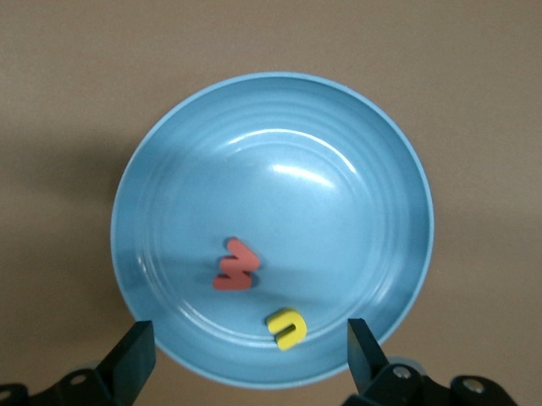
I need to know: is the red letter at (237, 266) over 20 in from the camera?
No
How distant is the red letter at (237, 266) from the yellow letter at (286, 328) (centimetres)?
I get 5.8 cm.
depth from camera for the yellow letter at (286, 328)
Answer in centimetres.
Roughly 22.4 cm.
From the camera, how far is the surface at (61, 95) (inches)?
About 7.6 in.
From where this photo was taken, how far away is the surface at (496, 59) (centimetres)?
That's 22.0 cm.
